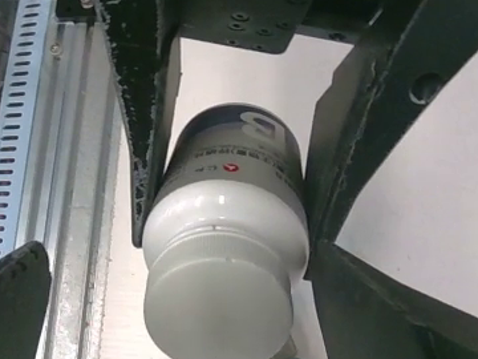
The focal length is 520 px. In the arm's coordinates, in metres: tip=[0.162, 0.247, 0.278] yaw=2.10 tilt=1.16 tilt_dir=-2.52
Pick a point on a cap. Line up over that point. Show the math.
Cap: pixel (218, 313)
Where the gripper would land: (181, 252)
Gap right in the picture ≈ 0.012 m
Gap up in the picture ≈ -0.017 m
Picture right, in the arm's axes = (cos(yaw), sin(yaw)) = (cos(2.10), sin(2.10)) = (-0.505, 0.863)
Picture up, in the arm's axes = (-sin(yaw), cos(yaw)) = (-0.863, -0.505)
Move = gap right × picture right + gap up × picture up = 0.012 × (-0.505, 0.863) + (-0.017) × (-0.863, -0.505) = (0.009, 0.019) m
Target = tip + move = (0.162, 0.247) + (0.009, 0.019) = (0.171, 0.266) m
Length of the move = √(0.009² + 0.019²) = 0.021 m
Lined up to begin with (within 0.02 m)? 0.021 ≥ 0.02, so no
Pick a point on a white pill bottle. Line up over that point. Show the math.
White pill bottle: pixel (225, 234)
Where the gripper would land: (181, 252)
Gap right in the picture ≈ 0.014 m
Gap up in the picture ≈ 0.002 m
Picture right, in the arm's axes = (cos(yaw), sin(yaw)) = (cos(2.10), sin(2.10)) = (-0.505, 0.863)
Picture up, in the arm's axes = (-sin(yaw), cos(yaw)) = (-0.863, -0.505)
Move = gap right × picture right + gap up × picture up = 0.014 × (-0.505, 0.863) + 0.002 × (-0.863, -0.505) = (-0.009, 0.011) m
Target = tip + move = (0.162, 0.247) + (-0.009, 0.011) = (0.153, 0.258) m
Length of the move = √((-0.009)² + 0.011²) = 0.014 m
Lined up to begin with (within 0.02 m)? 0.014 < 0.02, so yes
